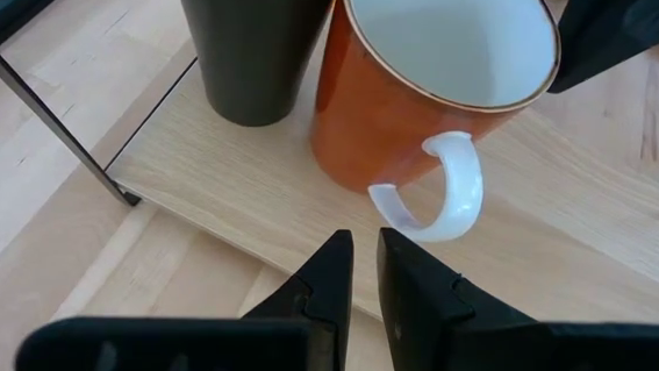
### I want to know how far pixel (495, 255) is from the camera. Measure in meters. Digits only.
0.249

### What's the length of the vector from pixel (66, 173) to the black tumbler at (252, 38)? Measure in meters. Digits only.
0.175

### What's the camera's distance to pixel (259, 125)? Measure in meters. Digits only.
0.240

